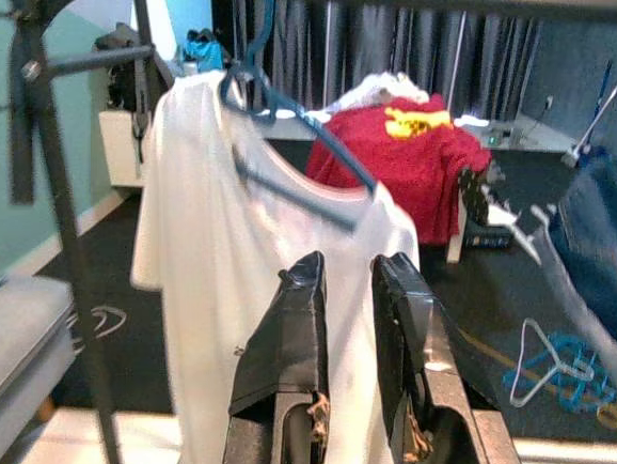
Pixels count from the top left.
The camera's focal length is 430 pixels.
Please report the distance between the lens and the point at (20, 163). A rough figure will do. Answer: I'd say 35 cm.
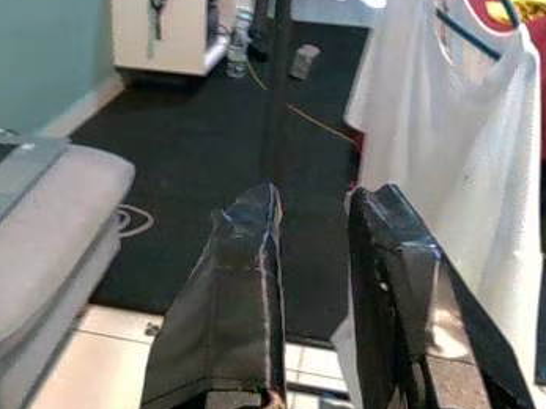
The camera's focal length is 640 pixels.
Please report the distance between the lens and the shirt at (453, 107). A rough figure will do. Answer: I'd say 62 cm.
